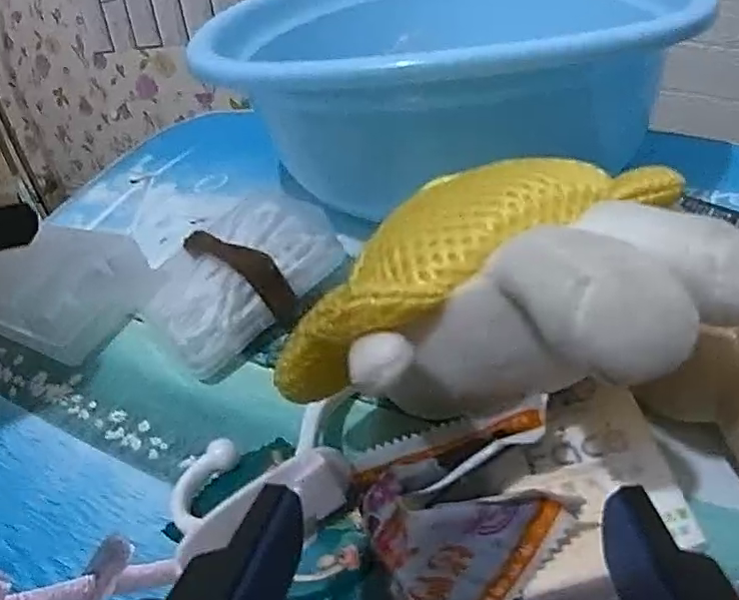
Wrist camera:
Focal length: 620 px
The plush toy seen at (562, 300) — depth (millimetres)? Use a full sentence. Along the camera's viewing axis, the plush toy seen at (562, 300) is 102 millimetres out.
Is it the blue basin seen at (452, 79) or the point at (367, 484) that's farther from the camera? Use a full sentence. Between the blue basin seen at (452, 79) and the point at (367, 484), the greater distance from the camera belongs to the blue basin seen at (452, 79).
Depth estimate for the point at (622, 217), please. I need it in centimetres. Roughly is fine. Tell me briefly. The depth of the point at (622, 217) is 11 centimetres.
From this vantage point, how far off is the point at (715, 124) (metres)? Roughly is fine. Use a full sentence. From the lens, the point at (715, 124) is about 0.71 metres away.
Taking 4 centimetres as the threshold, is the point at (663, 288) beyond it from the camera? yes
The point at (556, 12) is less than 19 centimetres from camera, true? no
